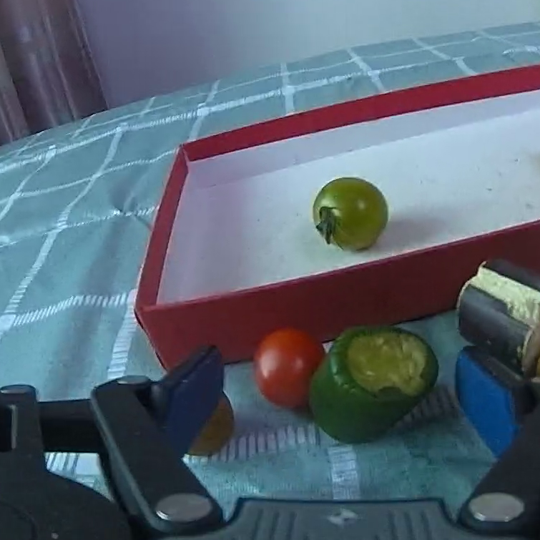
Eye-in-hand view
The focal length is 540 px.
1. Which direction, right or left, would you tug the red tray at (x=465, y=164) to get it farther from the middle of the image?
right
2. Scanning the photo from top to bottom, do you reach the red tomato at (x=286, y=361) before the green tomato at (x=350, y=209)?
no
